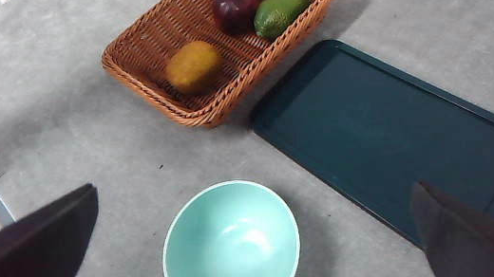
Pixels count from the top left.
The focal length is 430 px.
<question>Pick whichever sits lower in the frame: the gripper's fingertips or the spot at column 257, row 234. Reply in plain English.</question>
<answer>In the frame, the spot at column 257, row 234 appears lower than the gripper's fingertips.</answer>
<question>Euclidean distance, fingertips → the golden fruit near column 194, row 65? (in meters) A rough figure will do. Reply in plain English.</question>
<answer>0.39 meters from the fingertips.</answer>
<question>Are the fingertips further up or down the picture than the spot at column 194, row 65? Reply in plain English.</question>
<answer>In the picture, the fingertips appear further down.</answer>
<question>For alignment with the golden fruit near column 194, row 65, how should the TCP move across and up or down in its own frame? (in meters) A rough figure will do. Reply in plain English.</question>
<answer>It's 0.07 meters left and 0.08 meters down in the gripper's frame.</answer>
